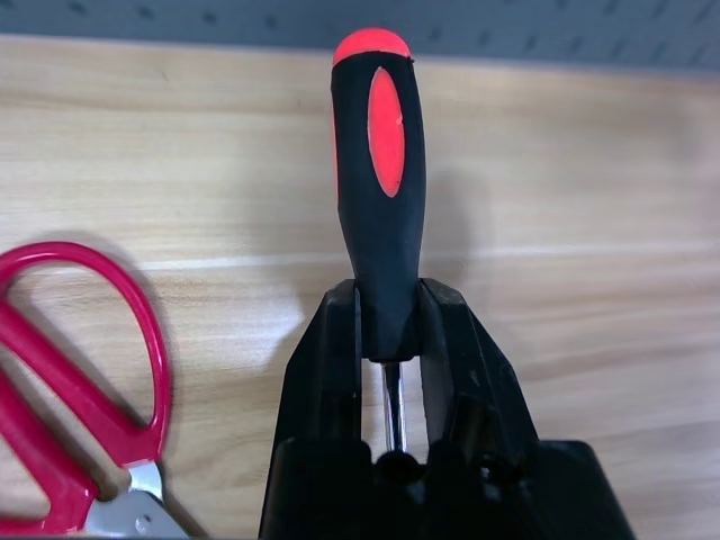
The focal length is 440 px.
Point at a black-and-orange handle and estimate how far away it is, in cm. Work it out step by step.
Position in the image: (378, 191)
Opposite edges: (372, 28), (393, 361)
Size in the image = sqrt((393 - 372)**2 + (361 - 28)**2) = 334 px
True size ~ 9.0 cm
Distance from the camera = focal length * true size / size in the image = 440 * 9.0 / 334 = 11.9 cm
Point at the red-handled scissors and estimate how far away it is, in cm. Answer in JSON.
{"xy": [69, 387], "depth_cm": 14.6}
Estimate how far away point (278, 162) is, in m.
0.187
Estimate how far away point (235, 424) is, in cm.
15.7
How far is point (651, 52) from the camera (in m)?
0.221
